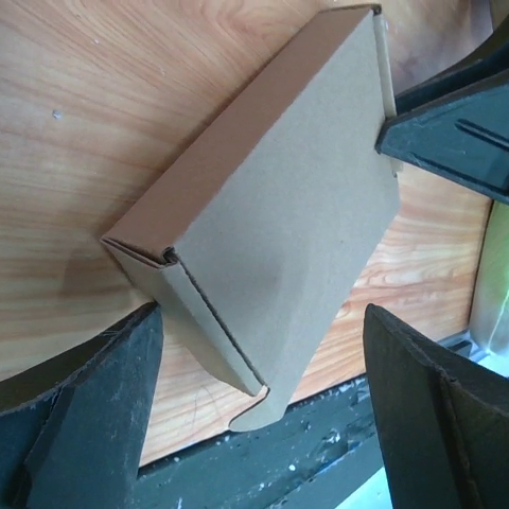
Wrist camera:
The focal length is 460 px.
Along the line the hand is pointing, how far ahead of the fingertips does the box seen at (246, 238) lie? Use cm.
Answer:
Projected onto the approach axis, the distance from the fingertips to the box seen at (246, 238) comes to 1.3 cm.
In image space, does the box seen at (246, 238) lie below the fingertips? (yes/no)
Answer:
No.
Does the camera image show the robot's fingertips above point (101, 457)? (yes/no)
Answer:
Yes.
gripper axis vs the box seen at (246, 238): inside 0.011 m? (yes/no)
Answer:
No.
